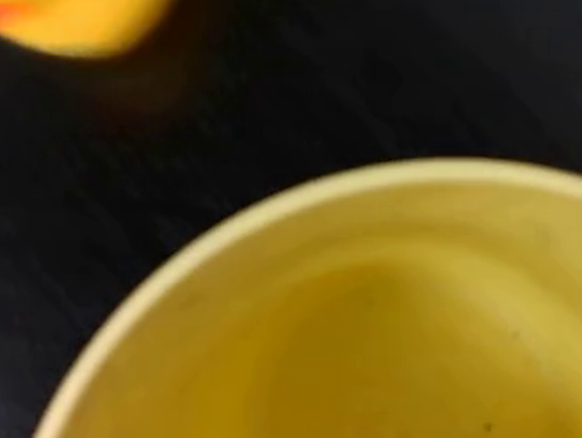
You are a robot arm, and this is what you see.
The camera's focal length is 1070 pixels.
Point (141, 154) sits 0.229 meters from the camera.
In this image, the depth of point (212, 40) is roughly 0.231 meters.
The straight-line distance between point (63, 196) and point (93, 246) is 0.013 meters.
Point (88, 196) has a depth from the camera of 0.229 meters.
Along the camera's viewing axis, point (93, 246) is 0.227 meters out.
